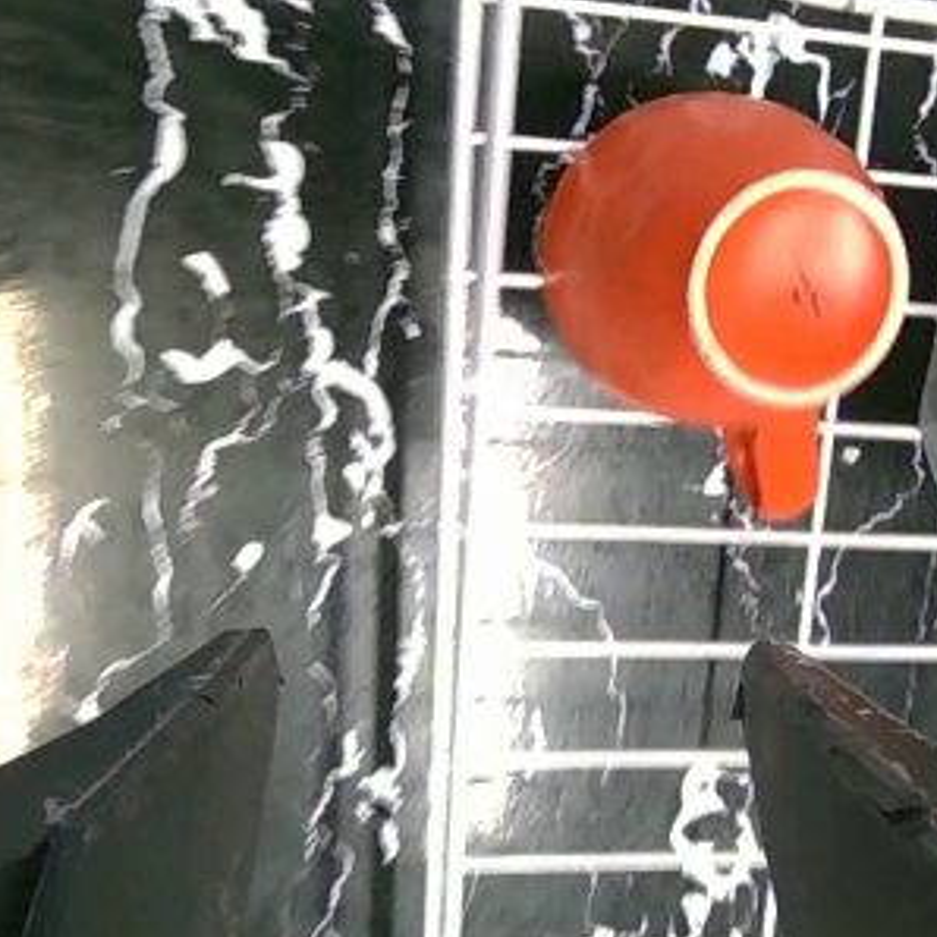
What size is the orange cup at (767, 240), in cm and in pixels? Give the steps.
Real size ≈ 5.8 cm
Endpoints: (634, 404), (845, 146)
Size in pixels = √((845 − 634)² + (404 − 146)²) = 333 px
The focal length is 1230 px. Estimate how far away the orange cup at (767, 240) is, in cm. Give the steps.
Depth = focal length × real size / size in pixels = 1230 × 5.8 / 333 = 21.4 cm
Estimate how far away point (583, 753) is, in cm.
32.8
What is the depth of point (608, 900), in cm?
34.0
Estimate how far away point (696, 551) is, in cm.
31.8
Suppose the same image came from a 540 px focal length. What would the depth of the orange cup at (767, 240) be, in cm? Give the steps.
Depth = focal length × real size / size in pixels = 540 × 5.8 / 333 = 9.4 cm
